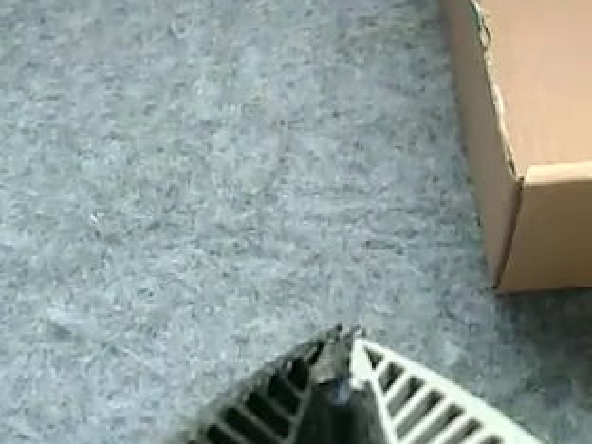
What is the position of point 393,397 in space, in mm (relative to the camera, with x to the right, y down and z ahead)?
(13, 24, 115)

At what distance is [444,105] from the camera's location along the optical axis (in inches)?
8.94

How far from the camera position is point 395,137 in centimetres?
22.4

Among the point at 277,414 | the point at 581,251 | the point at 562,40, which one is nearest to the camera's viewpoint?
the point at 277,414

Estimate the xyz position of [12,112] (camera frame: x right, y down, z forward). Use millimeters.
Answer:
(-76, -29, 242)

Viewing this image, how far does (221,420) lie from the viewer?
11.0cm

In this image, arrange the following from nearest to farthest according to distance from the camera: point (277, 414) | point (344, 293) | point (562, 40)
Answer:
point (277, 414)
point (344, 293)
point (562, 40)

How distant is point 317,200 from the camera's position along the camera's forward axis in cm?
21.7

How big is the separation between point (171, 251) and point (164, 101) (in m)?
0.047

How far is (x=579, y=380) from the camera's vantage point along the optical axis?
18.6 centimetres

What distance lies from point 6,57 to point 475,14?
0.141 meters

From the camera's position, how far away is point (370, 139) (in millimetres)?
224

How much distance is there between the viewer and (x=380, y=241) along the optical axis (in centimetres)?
20.9

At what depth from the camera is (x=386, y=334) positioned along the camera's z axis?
0.197m

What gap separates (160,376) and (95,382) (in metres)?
0.014

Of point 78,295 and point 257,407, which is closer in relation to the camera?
point 257,407

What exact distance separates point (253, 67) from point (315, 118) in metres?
0.025

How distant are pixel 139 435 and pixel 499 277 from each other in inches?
3.42

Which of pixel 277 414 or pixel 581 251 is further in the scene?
pixel 581 251

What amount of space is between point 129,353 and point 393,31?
0.114m

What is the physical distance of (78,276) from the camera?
0.215 meters

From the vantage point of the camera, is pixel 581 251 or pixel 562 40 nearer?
pixel 581 251

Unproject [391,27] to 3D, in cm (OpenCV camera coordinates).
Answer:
(2.7, -5.5, 24.2)
